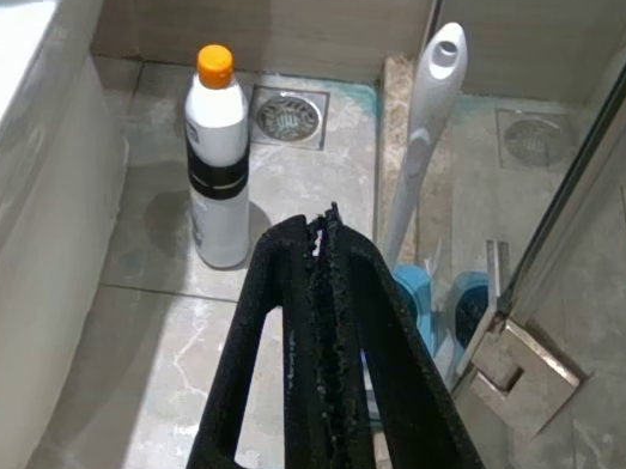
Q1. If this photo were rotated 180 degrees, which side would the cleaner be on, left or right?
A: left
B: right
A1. B

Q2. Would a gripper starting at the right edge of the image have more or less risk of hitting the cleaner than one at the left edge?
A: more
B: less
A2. B

